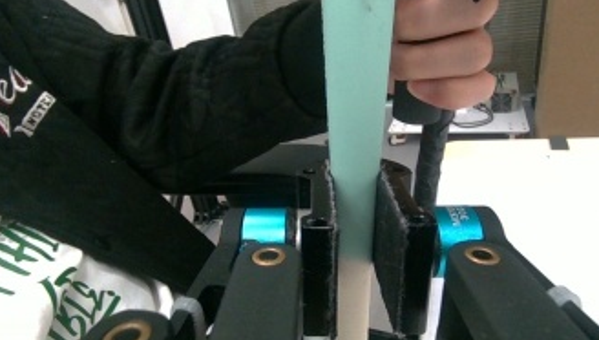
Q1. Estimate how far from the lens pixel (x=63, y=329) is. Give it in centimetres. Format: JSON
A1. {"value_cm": 26.1}

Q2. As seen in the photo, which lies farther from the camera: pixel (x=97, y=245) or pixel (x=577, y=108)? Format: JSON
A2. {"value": "pixel (x=577, y=108)"}

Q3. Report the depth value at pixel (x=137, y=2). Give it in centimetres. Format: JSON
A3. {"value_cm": 100.2}

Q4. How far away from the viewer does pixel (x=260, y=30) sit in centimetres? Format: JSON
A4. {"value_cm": 30.9}

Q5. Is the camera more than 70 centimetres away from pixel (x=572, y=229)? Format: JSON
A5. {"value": false}

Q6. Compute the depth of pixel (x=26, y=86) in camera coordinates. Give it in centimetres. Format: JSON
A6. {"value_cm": 31.5}

